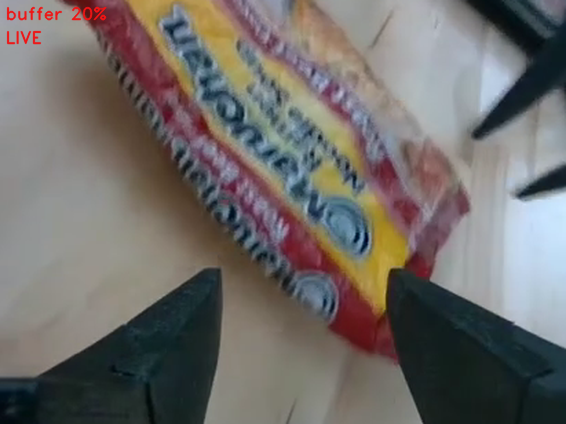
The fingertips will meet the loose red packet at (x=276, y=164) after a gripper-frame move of 7 mm to the left, 21 mm up and 37 mm forward.
